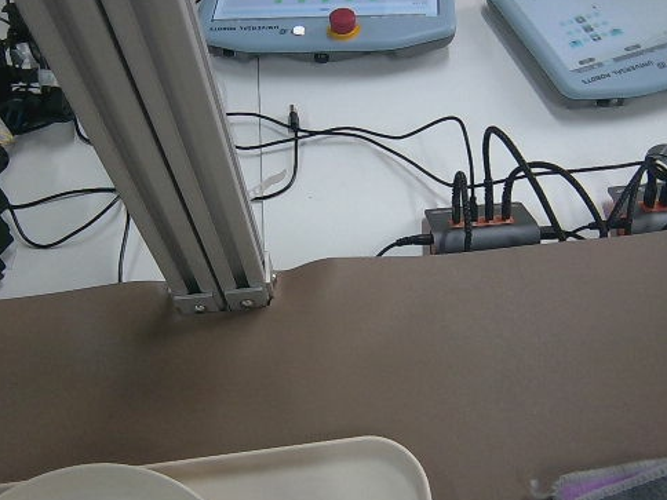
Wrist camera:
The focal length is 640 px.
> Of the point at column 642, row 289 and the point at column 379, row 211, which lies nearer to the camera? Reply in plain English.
Comparing the point at column 642, row 289 with the point at column 379, row 211, the nearer to the camera is the point at column 642, row 289.
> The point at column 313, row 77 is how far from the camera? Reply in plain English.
The camera is separated from the point at column 313, row 77 by 733 millimetres.
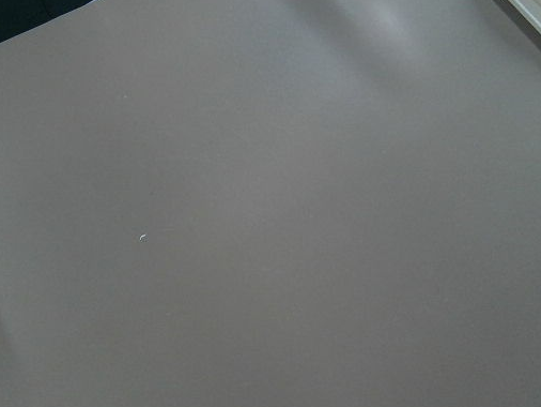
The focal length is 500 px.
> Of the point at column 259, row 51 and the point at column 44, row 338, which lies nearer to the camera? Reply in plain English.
Comparing the point at column 259, row 51 with the point at column 44, row 338, the nearer to the camera is the point at column 44, row 338.
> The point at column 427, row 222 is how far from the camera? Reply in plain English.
The camera is separated from the point at column 427, row 222 by 485 millimetres.
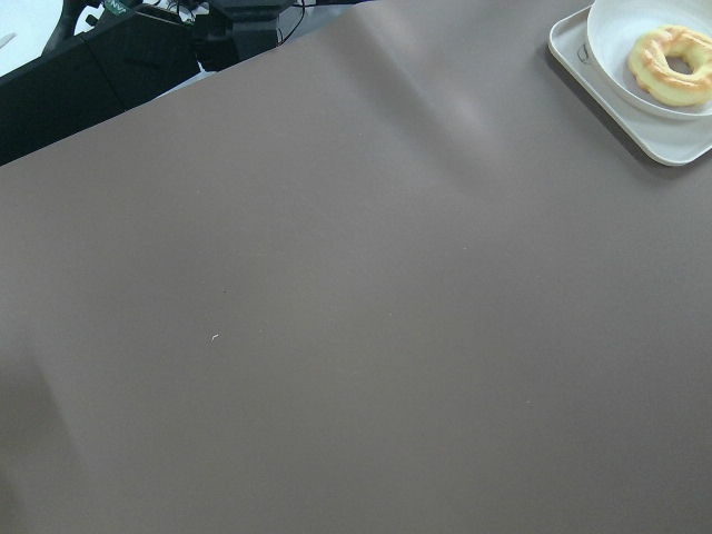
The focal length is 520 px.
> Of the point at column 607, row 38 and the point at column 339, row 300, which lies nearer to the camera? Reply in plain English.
Comparing the point at column 607, row 38 with the point at column 339, row 300, the nearer to the camera is the point at column 339, row 300.
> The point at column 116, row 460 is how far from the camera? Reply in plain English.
The camera is separated from the point at column 116, row 460 by 430 millimetres.
